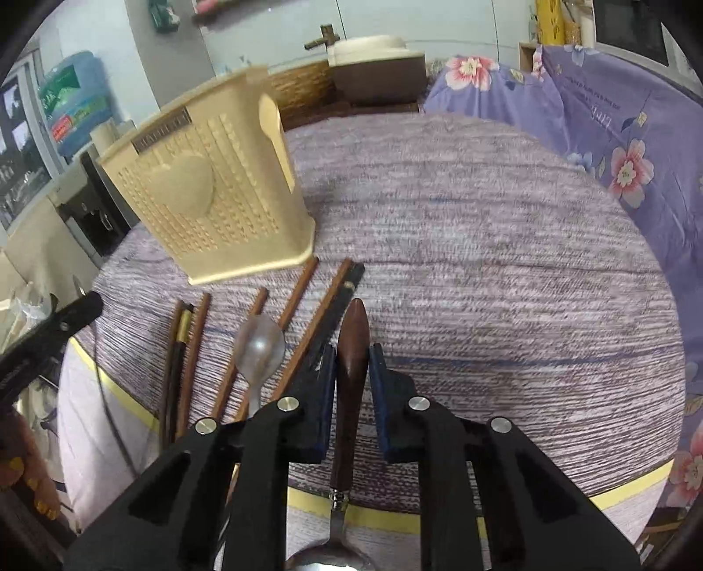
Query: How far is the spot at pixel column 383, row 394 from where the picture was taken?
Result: 0.082 metres
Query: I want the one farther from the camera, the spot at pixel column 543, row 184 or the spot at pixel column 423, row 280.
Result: the spot at pixel column 543, row 184
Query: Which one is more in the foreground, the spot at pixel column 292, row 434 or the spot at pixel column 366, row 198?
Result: the spot at pixel column 292, row 434
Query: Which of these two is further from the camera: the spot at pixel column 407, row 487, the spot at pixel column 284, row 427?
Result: the spot at pixel column 407, row 487
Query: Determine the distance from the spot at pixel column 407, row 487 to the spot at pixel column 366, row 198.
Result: 0.244 metres
